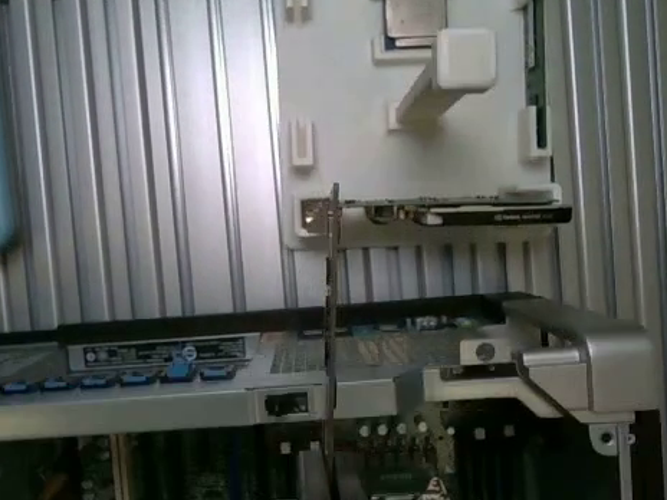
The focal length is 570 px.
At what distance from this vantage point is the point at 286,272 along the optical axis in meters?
0.42

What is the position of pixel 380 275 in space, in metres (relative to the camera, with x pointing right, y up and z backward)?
(0.034, -0.019, -0.431)

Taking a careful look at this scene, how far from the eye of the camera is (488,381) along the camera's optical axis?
0.916 feet

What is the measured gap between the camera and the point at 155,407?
25.5 cm

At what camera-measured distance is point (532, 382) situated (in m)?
0.27

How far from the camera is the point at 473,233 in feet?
1.41

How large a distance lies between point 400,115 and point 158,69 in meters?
0.18

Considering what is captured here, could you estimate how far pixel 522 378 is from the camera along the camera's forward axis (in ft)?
0.91

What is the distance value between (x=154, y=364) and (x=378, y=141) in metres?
0.23

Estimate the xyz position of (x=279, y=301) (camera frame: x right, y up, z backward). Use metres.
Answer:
(-0.041, -0.039, -0.425)

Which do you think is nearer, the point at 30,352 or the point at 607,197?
the point at 30,352

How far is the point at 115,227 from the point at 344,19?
229mm

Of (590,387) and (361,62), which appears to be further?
(361,62)

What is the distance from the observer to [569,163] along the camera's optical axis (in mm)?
435

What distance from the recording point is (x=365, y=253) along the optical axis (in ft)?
1.41

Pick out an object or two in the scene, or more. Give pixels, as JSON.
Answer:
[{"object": "ram", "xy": [331, 295]}]

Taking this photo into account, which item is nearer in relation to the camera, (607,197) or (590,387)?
(590,387)

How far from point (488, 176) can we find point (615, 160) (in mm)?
100
